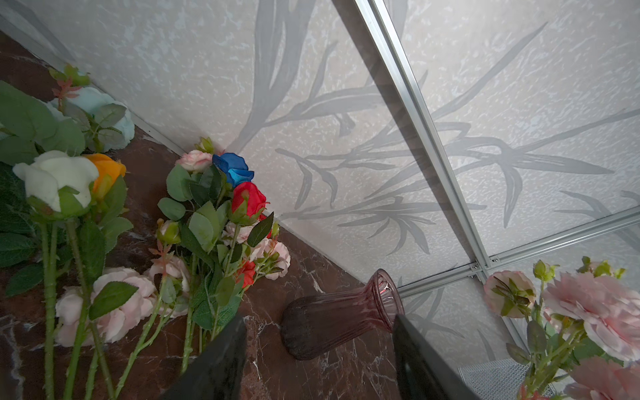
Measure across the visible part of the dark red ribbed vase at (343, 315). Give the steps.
True size ~ 22.6 cm
Endpoints: (282, 338), (398, 295)
Size in pixels = sqrt((398 - 282)**2 + (338 - 295)**2) = 124 px
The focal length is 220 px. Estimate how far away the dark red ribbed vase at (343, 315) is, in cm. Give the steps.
Distance from the camera = focal length * true size / size in pixels = 220 * 22.6 / 124 = 40.1 cm
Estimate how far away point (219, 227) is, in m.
0.33
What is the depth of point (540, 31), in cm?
34.6
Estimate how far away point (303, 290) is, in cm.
53.5
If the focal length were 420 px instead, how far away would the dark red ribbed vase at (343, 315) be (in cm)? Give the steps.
Distance from the camera = focal length * true size / size in pixels = 420 * 22.6 / 124 = 76.5 cm
